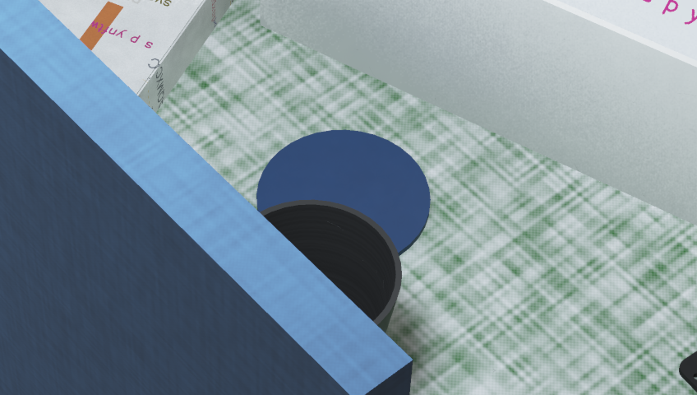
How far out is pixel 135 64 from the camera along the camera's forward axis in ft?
3.843

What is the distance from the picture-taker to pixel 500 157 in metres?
1.181

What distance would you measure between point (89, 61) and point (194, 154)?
0.047m

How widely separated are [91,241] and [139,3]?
57.5cm

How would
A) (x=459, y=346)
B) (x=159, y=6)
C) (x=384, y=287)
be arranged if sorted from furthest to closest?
(x=159, y=6) > (x=459, y=346) > (x=384, y=287)

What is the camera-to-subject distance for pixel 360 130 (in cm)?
119.1

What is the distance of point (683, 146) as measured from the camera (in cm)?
111.5

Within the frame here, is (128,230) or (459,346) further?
(459,346)

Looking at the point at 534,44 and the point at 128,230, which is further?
the point at 534,44

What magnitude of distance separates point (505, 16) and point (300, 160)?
0.145 metres

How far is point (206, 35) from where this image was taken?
48.35 inches

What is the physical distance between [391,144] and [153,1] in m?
0.162

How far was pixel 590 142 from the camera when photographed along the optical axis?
1154 mm

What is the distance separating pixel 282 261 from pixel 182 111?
2.083 ft

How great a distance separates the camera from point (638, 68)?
3.579ft

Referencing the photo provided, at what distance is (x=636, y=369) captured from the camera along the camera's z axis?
109.5cm

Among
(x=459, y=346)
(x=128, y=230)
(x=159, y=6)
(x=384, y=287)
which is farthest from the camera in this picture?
(x=159, y=6)

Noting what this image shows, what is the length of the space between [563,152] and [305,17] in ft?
0.561

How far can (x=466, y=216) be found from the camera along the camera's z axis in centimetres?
115.5

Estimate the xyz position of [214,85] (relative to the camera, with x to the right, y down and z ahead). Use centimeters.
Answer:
(-7.8, -6.5, 120.8)

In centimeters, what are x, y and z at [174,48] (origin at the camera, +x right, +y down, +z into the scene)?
(-9.9, -8.5, 118.5)

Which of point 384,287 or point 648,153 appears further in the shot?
point 648,153

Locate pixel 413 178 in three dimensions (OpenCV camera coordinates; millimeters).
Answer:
(37, -10, 1165)
